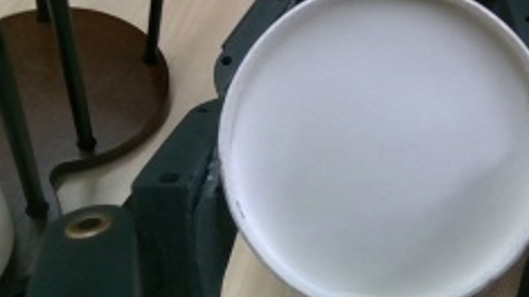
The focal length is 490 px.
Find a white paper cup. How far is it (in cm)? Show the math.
Position in the image: (392, 133)
Edges: (269, 267), (508, 28)
Size in pixels = √((508 − 269)² + (267 − 28)²) = 338 px
Physical size ≈ 5.5 cm
Depth = focal length × physical size ÷ size in pixels = 490 × 5.5 ÷ 338 = 8.0 cm
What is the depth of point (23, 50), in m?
0.258
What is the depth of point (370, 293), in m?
0.079
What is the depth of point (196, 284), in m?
0.072
